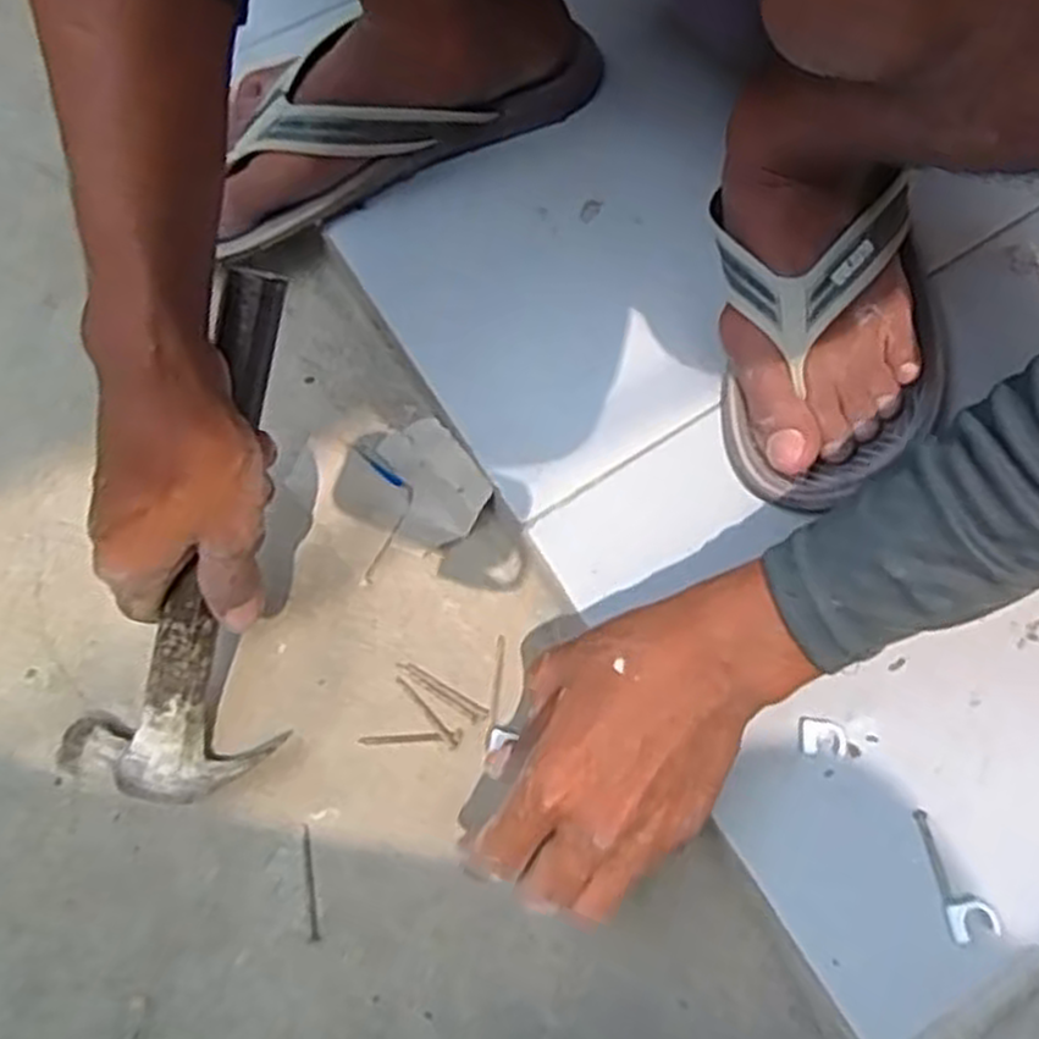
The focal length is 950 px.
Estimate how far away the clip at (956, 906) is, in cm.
40.7
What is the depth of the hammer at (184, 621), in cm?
43.6
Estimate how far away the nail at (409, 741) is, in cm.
46.9
